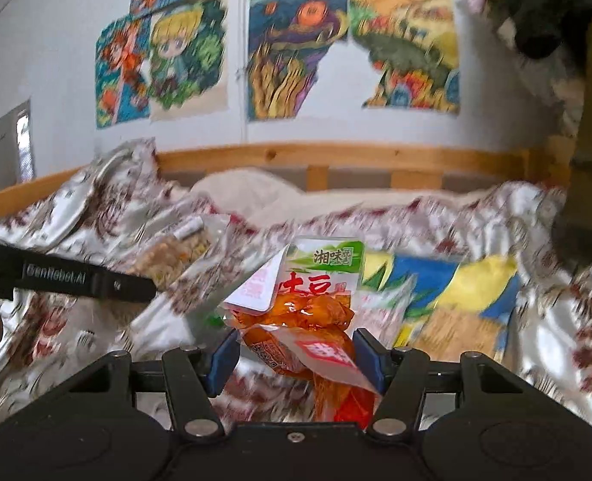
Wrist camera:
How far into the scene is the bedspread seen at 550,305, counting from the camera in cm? 30.4
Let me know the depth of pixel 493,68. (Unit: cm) 58.5
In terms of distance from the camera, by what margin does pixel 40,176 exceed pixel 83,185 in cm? 48.5
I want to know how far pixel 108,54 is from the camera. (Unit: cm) 79.6
